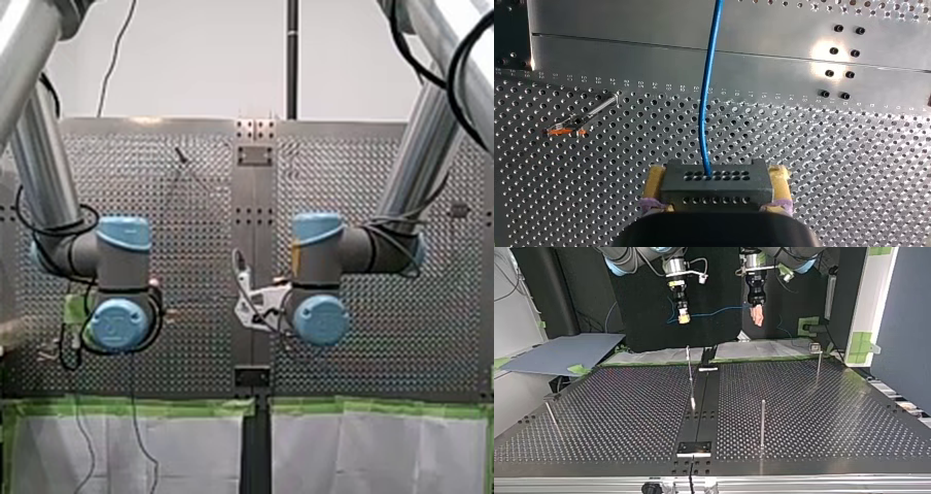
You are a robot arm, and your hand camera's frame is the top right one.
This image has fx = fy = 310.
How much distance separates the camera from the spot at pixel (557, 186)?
49.4 centimetres.
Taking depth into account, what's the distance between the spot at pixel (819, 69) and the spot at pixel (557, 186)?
43.8 centimetres.
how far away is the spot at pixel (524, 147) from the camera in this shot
46.8 centimetres.
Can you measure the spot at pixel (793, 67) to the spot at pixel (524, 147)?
41.5 centimetres.
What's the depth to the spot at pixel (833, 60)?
43.9 centimetres.
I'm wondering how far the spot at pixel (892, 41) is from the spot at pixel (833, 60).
8.3 centimetres.
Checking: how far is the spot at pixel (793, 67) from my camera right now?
44.1 centimetres.
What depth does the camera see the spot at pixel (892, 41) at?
43.2 centimetres.
